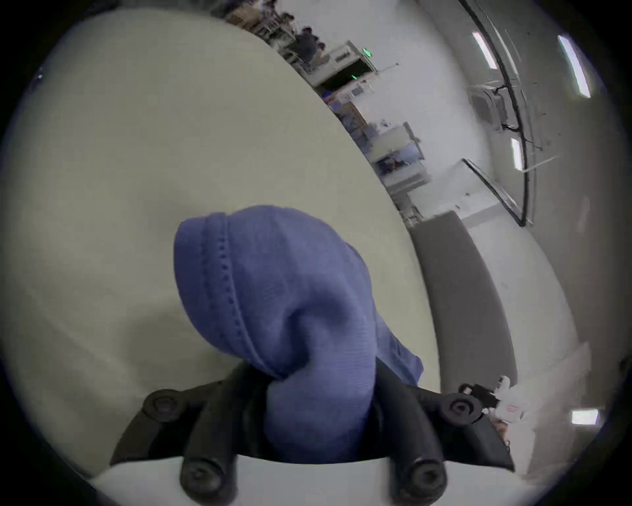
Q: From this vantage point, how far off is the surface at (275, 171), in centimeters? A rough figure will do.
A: 25 centimeters
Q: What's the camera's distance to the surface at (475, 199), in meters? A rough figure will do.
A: 6.16 meters
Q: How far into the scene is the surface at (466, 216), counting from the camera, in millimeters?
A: 6216 millimeters
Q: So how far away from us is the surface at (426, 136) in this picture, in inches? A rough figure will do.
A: 214 inches
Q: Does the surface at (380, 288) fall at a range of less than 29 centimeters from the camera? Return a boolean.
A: false
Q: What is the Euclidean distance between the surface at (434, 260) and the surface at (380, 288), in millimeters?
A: 1104 millimeters
